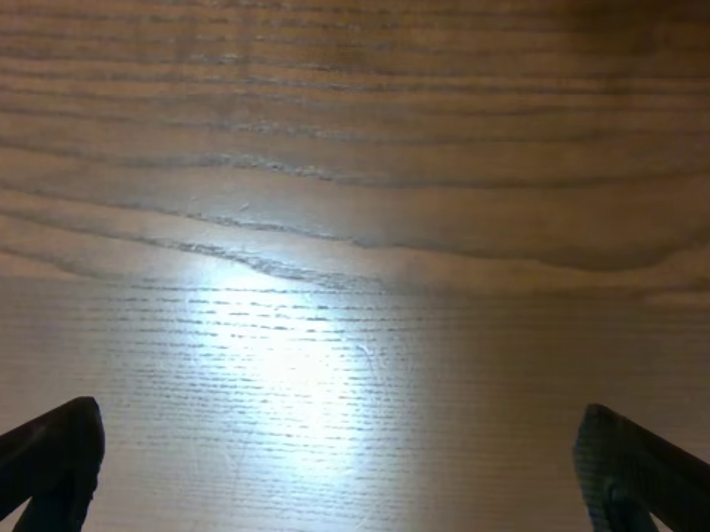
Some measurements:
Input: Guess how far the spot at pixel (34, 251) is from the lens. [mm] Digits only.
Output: 204
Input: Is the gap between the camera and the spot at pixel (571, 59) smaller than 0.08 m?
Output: nope
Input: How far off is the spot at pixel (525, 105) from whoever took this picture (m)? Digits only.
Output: 0.180
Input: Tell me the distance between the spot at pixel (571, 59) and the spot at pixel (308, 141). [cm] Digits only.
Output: 10.0
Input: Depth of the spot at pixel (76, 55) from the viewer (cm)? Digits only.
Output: 17.3
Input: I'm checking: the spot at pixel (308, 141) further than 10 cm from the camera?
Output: yep
